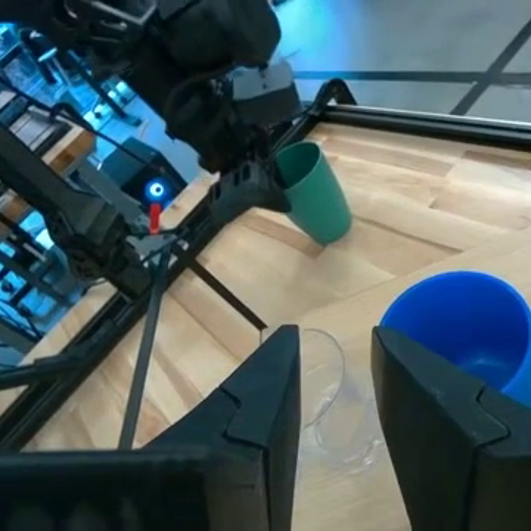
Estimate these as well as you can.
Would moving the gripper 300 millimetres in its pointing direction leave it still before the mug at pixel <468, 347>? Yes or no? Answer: no
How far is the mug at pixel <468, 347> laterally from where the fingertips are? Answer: 0.097 metres to the right
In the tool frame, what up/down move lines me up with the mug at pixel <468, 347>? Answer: 0.105 metres down
